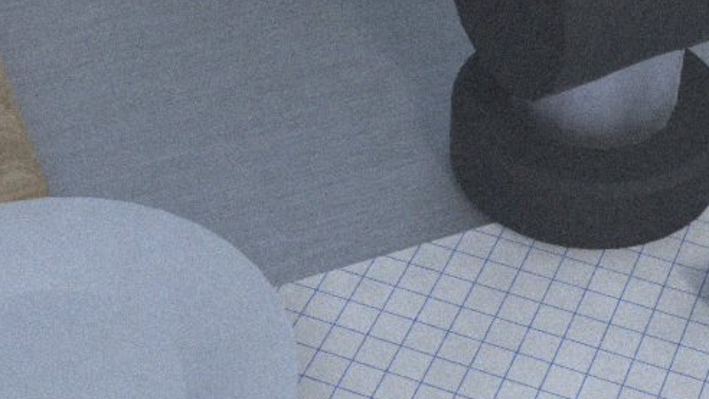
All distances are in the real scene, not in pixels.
Straight-line distance, the spot at pixel x=567, y=209 to the spot at pixel x=460, y=39: 14.2 cm.
The distance from the camera to the spot at pixel x=538, y=10 is 53.5 cm.
The distance from the spot at pixel x=180, y=229 to the spot at pixel x=313, y=275 is 5.3 cm.
The estimated depth of the spot at pixel x=228, y=65 from the camera is 68.8 cm.
The camera is separated from the spot at pixel x=434, y=15 by 71.3 cm.
